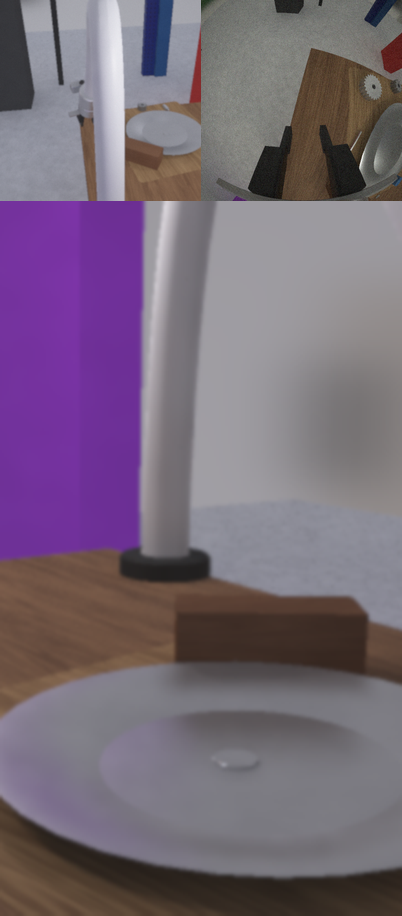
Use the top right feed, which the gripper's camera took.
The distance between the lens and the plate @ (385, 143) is 15.2 centimeters.
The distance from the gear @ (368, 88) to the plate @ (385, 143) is 14.9 centimeters.
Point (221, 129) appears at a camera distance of 78.2 centimeters.
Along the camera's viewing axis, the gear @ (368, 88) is 15.3 centimeters out.
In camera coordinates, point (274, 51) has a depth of 91.7 centimeters.
